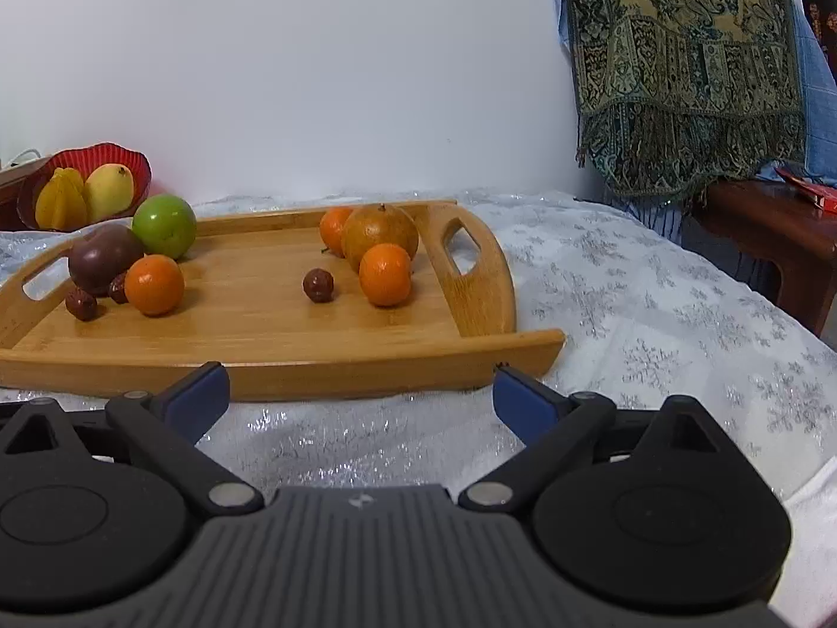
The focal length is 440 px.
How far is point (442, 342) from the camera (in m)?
0.192
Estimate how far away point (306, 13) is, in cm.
61.6
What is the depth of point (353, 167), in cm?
71.1
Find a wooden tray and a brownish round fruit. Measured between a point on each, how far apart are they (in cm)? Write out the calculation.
Wooden tray: at (250, 357), depth ≈ 19.1 cm
Brownish round fruit: at (379, 236), depth ≈ 28.5 cm
Offset in the image plane ≈ 8.5 cm
Depth offset = 28.5 - 19.1 = 9.4 cm
Distance = √(offset in the image plane² + depth offset²) = √(8.5² + 9.4²) = 12.7 cm
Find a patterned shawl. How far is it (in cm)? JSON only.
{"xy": [681, 43], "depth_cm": 52.4}
